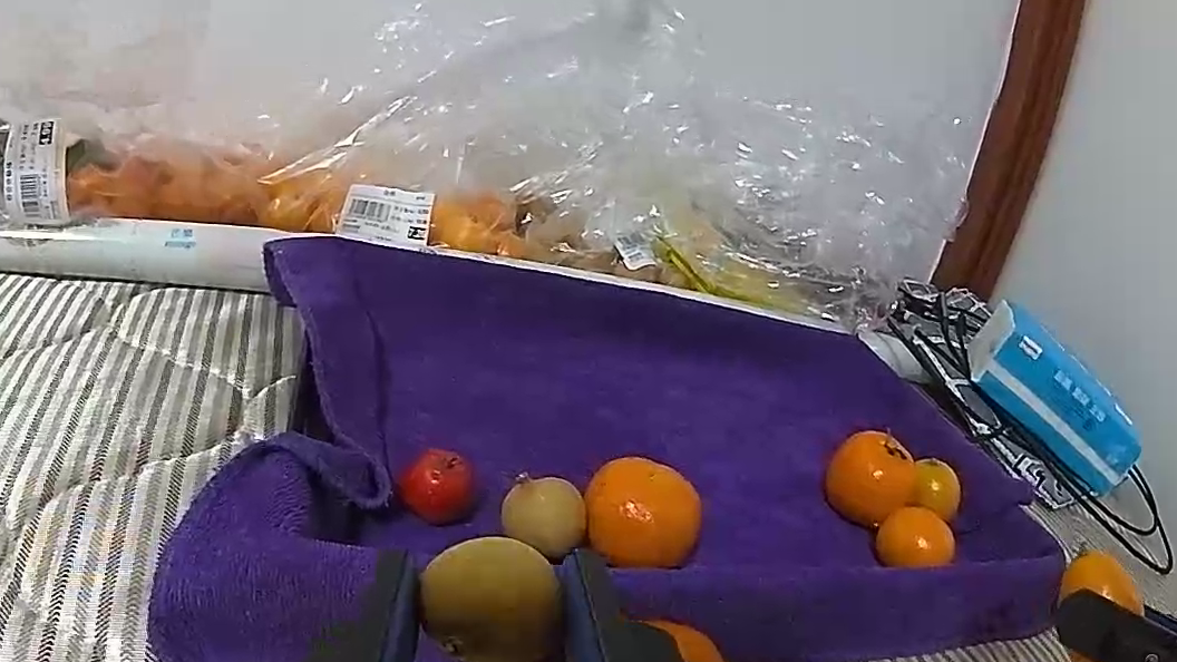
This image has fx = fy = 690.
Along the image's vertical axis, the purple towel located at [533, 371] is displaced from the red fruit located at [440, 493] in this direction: up.
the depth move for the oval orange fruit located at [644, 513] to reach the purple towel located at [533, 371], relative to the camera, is farther
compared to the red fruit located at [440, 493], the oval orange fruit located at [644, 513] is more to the right in this shot.
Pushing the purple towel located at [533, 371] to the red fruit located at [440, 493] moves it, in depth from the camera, closer
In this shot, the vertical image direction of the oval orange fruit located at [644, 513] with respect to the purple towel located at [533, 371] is down.
